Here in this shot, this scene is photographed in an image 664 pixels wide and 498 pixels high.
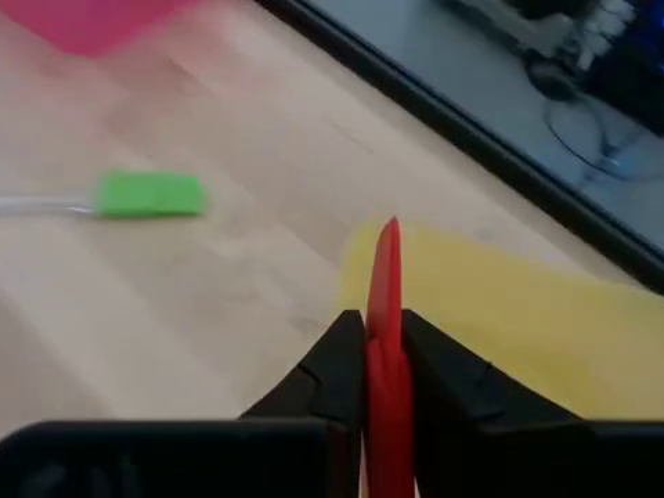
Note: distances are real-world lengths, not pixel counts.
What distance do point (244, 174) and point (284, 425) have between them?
0.927 ft

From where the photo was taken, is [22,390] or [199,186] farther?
[199,186]

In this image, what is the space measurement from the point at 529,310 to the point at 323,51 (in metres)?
0.28

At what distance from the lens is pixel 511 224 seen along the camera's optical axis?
0.34m

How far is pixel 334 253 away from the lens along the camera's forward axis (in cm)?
28.8

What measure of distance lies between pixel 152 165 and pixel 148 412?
0.16 metres

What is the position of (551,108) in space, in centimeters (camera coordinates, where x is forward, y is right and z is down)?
(183.5, 89.7, -57.3)

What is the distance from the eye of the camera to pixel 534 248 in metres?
0.33

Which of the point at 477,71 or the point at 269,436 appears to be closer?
the point at 269,436

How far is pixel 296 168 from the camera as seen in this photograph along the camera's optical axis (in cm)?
31.9

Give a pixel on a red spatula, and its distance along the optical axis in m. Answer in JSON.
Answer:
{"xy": [385, 321], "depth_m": 0.089}

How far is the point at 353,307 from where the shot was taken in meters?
0.27

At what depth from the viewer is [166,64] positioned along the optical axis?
0.34 metres

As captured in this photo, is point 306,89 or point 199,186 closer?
point 199,186

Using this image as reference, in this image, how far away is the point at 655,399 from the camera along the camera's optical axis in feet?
0.93

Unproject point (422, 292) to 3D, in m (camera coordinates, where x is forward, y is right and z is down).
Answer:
(0.288, 0.058, 0.028)

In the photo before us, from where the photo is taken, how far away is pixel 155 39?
0.36m

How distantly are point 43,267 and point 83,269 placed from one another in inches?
0.78
